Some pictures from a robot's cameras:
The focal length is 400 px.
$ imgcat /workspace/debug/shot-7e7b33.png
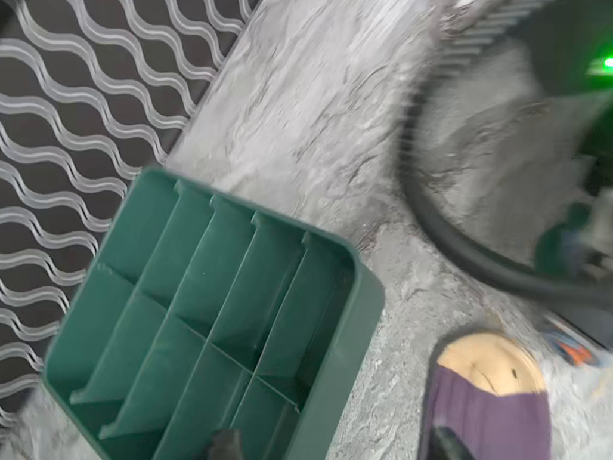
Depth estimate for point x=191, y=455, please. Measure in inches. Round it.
15 inches, roughly.
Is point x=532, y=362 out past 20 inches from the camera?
no
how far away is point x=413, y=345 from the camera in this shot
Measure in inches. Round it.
It's about 13 inches away.
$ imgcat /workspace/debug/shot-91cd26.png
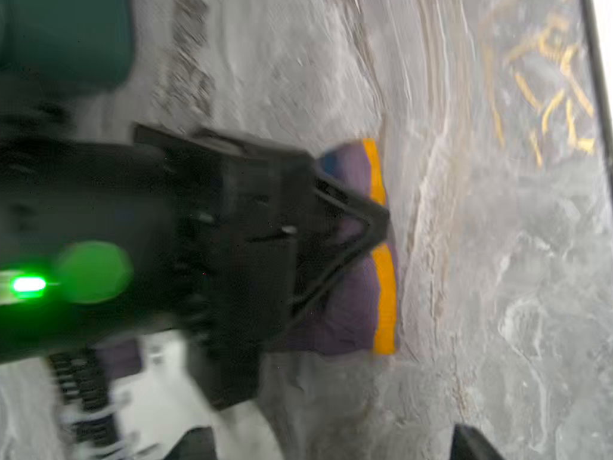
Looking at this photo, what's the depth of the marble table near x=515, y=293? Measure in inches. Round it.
Around 7 inches.
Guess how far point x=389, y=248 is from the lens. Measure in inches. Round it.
Looks like 8 inches.
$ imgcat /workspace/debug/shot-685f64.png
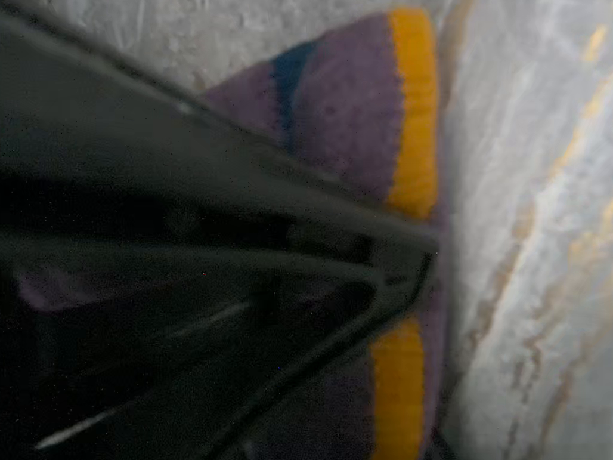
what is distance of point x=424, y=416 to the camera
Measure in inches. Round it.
Close to 3 inches.
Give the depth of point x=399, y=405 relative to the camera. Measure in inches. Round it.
Depth: 3 inches.
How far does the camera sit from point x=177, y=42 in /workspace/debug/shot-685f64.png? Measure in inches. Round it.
It's 4 inches away.
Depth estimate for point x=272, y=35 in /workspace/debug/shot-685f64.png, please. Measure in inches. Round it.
Depth: 3 inches.
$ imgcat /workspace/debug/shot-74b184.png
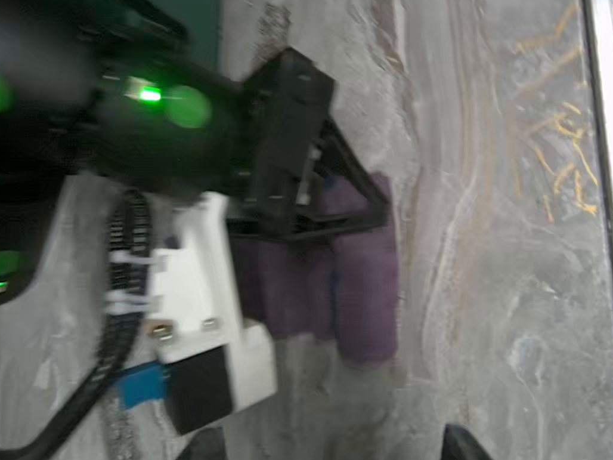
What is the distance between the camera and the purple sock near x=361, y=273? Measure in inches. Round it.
Close to 10 inches.
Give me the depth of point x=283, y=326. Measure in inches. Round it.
Point x=283, y=326 sits about 11 inches away.
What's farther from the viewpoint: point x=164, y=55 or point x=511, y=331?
Point x=511, y=331, it's more distant.
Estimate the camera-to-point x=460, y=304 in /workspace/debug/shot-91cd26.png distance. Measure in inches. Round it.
Somewhere near 8 inches.
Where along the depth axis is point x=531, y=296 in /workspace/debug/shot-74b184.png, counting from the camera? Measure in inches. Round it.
8 inches or so.
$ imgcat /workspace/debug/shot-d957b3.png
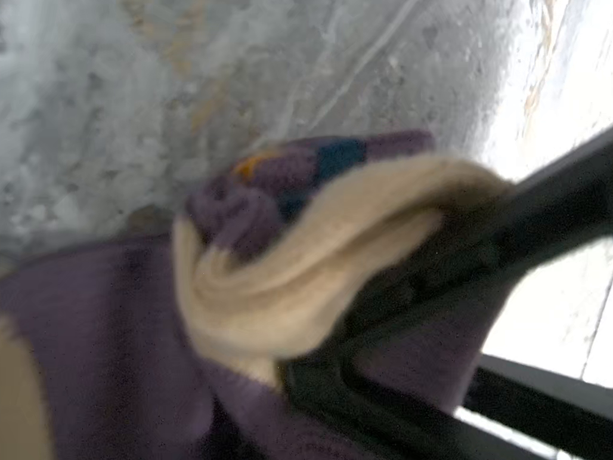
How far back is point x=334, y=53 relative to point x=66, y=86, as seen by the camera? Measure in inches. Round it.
About 1 inch.
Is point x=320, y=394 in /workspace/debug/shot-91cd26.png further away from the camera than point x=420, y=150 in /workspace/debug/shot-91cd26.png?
yes
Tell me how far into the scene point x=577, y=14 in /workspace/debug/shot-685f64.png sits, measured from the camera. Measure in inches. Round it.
The depth is 2 inches.
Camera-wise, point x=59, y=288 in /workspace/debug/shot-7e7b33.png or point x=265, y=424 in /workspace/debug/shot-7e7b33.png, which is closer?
Going with point x=265, y=424 in /workspace/debug/shot-7e7b33.png.
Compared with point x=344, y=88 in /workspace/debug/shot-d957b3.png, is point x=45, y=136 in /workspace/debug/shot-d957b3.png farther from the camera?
no
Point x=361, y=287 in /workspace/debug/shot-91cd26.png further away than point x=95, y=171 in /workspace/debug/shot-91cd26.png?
yes
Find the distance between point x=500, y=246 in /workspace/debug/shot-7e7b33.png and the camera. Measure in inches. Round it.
It's about 13 inches away.
